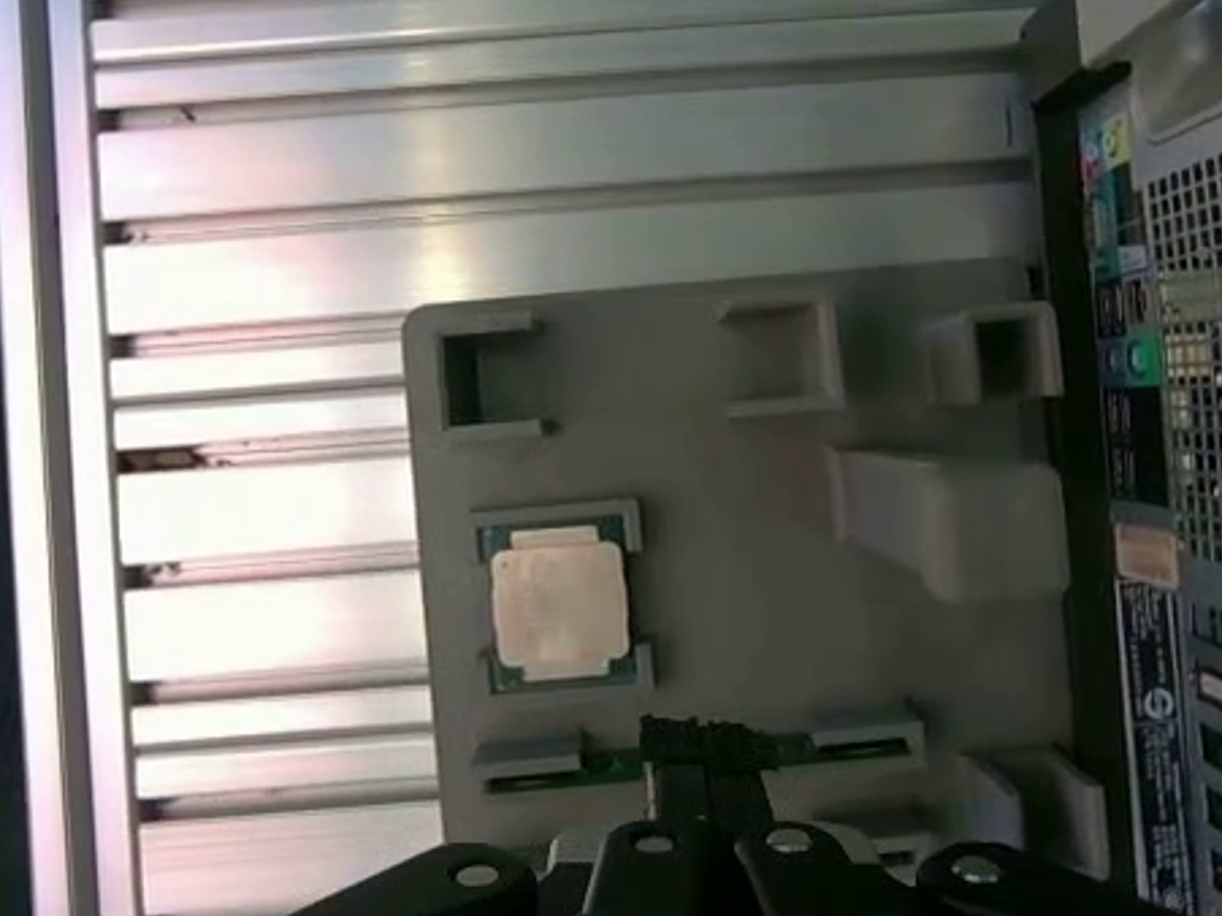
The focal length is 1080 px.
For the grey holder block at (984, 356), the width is 4.3cm.
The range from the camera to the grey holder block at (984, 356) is 35.9cm.
